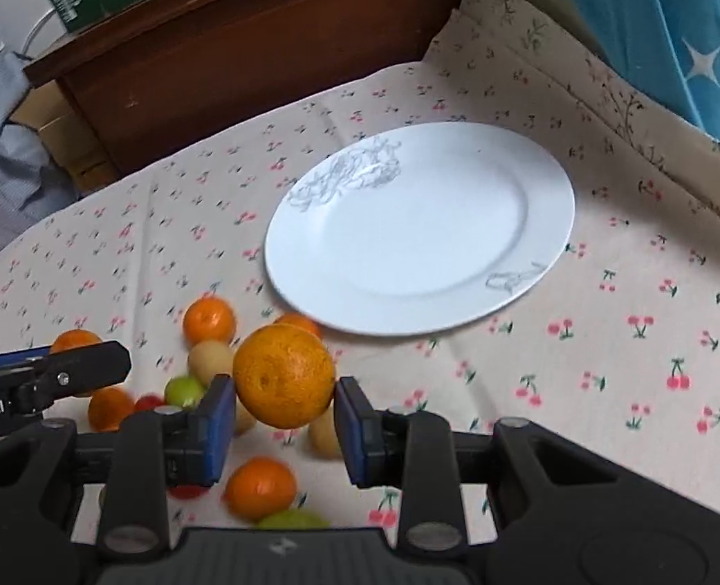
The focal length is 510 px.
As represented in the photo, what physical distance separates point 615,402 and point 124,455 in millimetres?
212

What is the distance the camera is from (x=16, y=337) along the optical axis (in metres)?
0.37

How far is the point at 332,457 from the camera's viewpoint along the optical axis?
0.24m

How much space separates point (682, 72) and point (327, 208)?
25.3cm

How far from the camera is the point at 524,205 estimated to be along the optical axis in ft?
1.02

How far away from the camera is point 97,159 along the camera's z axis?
0.66 m

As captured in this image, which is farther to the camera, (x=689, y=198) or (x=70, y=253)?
(x=70, y=253)

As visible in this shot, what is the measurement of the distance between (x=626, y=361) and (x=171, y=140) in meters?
0.50

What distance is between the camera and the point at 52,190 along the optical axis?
0.68m

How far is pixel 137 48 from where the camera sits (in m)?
0.45

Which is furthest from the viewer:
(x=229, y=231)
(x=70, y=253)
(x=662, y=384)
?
(x=70, y=253)

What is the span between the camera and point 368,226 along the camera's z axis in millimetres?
341

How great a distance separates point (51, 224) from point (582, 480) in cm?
55.8

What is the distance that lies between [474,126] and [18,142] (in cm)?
62.7

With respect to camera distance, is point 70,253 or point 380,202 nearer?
point 380,202

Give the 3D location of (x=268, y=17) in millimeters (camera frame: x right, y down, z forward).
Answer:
(-82, -268, 446)

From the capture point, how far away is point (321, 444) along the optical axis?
0.748 feet

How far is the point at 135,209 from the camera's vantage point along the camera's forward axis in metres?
0.45

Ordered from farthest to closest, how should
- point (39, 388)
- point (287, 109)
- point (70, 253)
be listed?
point (287, 109) → point (70, 253) → point (39, 388)

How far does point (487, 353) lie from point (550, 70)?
0.728 ft

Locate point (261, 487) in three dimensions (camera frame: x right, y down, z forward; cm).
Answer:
(-4.0, 8.5, 21.0)

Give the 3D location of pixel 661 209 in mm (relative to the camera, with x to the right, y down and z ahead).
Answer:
(185, -47, 271)

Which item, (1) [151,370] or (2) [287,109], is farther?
(2) [287,109]
